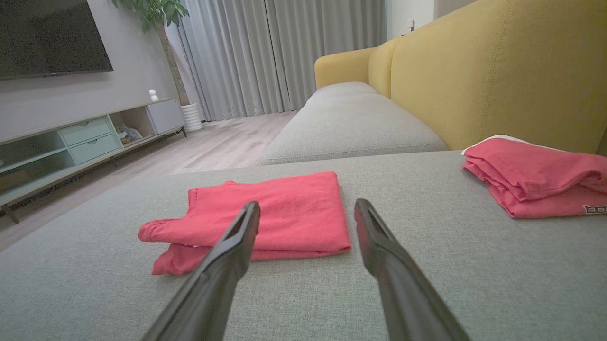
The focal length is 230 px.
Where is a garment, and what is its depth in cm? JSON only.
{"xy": [302, 232], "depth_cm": 24.4}
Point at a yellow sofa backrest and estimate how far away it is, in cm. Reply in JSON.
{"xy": [496, 71], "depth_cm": 48.4}
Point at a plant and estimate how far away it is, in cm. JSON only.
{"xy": [157, 12], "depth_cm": 272.7}
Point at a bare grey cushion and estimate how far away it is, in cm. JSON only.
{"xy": [351, 123], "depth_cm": 77.9}
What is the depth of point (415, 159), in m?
0.420
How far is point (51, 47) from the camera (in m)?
1.779
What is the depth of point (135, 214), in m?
0.389
